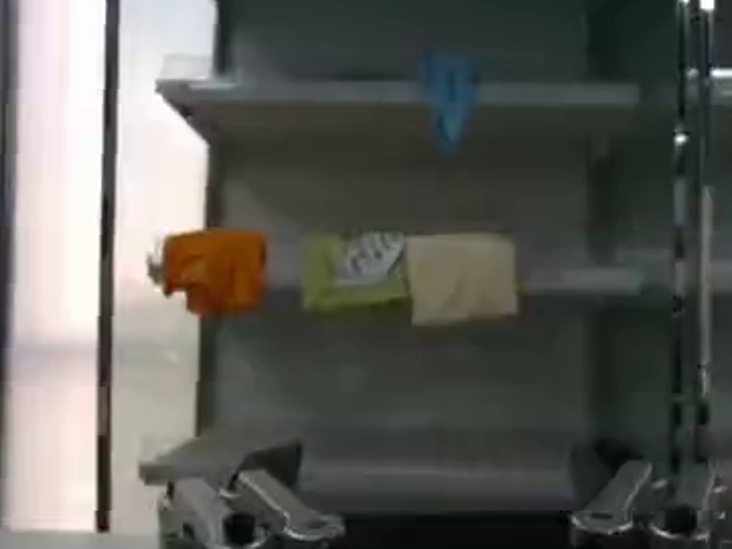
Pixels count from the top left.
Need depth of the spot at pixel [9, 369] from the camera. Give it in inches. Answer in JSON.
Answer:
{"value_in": 72}
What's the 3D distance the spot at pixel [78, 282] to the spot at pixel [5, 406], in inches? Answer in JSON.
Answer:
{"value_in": 15}
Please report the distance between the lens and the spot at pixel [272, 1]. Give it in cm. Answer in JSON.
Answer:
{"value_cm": 134}
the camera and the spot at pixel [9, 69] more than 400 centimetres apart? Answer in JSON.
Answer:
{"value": false}
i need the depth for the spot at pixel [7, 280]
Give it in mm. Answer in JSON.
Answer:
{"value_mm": 1857}
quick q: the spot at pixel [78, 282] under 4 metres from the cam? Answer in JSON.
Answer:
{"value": true}
